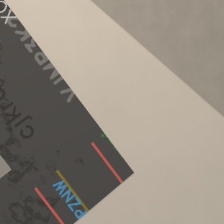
Query: What distance is pixel <30, 114> from the camera at? Give it in m. No need to be exact. Digits only.
Result: 0.39
Query: What distance is pixel <33, 160> from the camera at? Give it in m. No need to be exact. Digits only.
Result: 0.39
Query: What distance is pixel <96, 58> from the camera at? Give it in m. No need to be exact. Digits only.
Result: 0.41
